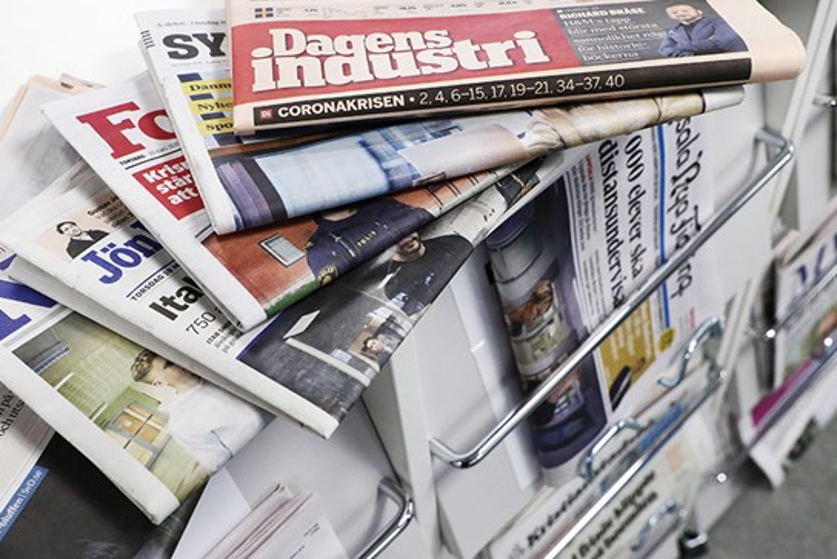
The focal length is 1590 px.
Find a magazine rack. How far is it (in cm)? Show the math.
Pixel: (622, 311)
Edges: (453, 465), (791, 145)
Size in pixels = √((791 - 453)² + (465 - 145)²) = 465 px
Actual size ≈ 28.0 cm
Depth = focal length × actual size / size in pixels = 1590 × 28.0 / 465 = 95.7 cm
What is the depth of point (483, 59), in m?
0.797
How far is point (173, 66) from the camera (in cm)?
82.2
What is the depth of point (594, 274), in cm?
95.4
